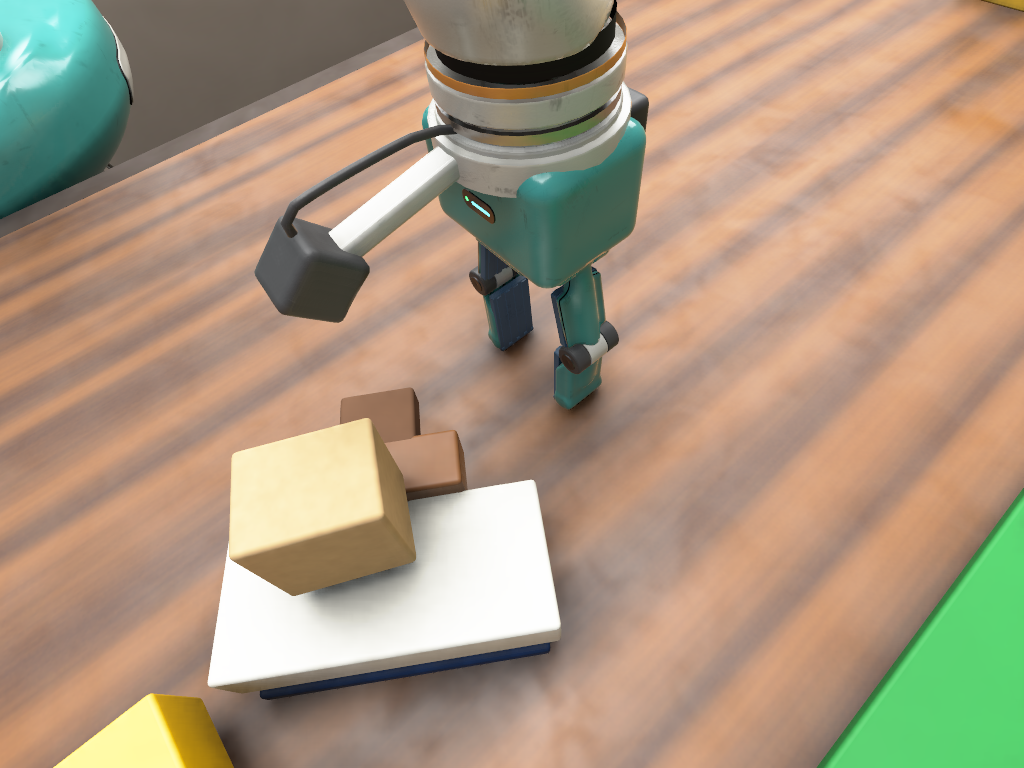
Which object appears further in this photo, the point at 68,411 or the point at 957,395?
the point at 68,411

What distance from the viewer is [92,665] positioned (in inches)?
9.59

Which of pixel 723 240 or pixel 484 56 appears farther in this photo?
pixel 723 240

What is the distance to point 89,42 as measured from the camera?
0.488 metres

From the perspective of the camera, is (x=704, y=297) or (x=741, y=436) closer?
(x=741, y=436)

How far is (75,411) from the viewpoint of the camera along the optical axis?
0.322 metres

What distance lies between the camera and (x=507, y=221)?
0.195 meters

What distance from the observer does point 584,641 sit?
233mm

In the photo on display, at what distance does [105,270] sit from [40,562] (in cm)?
21.1

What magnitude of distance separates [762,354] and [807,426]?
0.047 metres

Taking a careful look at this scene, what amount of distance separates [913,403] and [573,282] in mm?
195

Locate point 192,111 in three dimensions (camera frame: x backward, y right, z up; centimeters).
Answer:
(-163.8, -94.3, 80.4)

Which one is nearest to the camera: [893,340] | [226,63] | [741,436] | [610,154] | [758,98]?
[610,154]

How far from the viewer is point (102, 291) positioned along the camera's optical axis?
14.86 inches

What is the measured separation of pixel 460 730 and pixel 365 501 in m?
0.113

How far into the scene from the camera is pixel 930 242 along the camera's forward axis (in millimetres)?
343

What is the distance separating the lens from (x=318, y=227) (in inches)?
7.00

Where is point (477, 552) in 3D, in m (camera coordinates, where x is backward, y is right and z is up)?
(-0.219, -0.014, -0.066)

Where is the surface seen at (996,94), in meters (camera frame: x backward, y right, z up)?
(-0.421, 0.368, 0.220)

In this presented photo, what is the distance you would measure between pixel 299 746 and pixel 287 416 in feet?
0.521

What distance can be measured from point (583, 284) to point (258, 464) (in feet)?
0.453

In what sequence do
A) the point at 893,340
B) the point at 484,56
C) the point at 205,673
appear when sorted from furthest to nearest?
the point at 893,340 → the point at 205,673 → the point at 484,56

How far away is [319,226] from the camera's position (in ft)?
0.588
